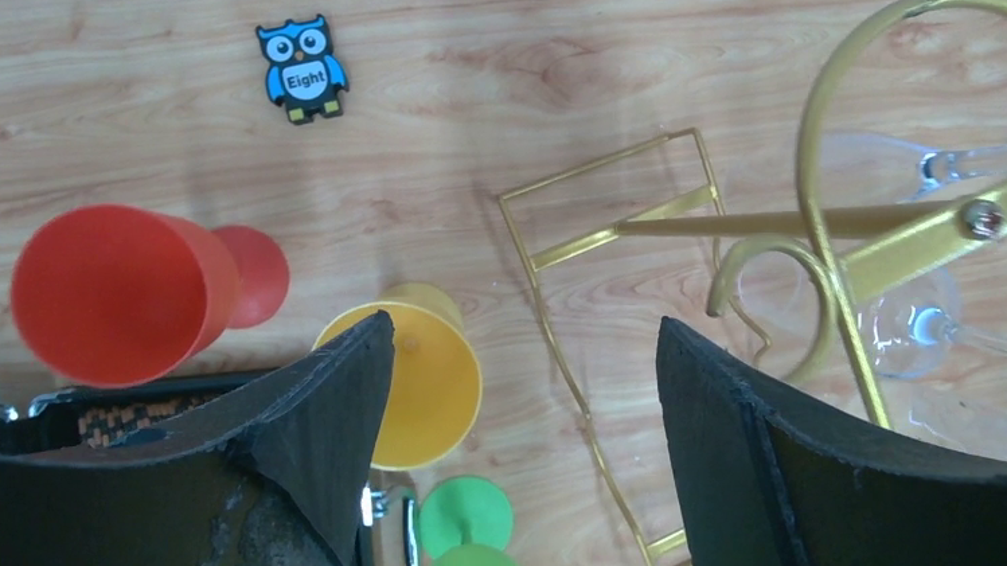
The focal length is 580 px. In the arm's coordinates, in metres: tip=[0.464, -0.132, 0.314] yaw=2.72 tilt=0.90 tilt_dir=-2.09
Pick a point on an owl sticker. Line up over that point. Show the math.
Owl sticker: at (305, 79)
Spot straight below the gripper: (474, 283)
Offset right in the image ≈ -0.121 m
Offset up in the image ≈ 0.143 m
Image right, in the arm's axes = (cos(yaw), sin(yaw)) = (cos(2.72), sin(2.72)) = (-0.912, 0.409)
Image up, in the arm's axes = (-sin(yaw), cos(yaw)) = (-0.409, -0.912)
Move = offset right · image right + offset up · image up = -0.121 · (-0.912, 0.409) + 0.143 · (-0.409, -0.912) = (0.052, -0.180) m
Target = tip + move = (0.464, -0.132) + (0.052, -0.180) = (0.516, -0.312) m
Distance to move = √(0.052² + (-0.180)²) = 0.187 m
Already lined up (within 0.02 m)? 0.187 ≥ 0.02, so no
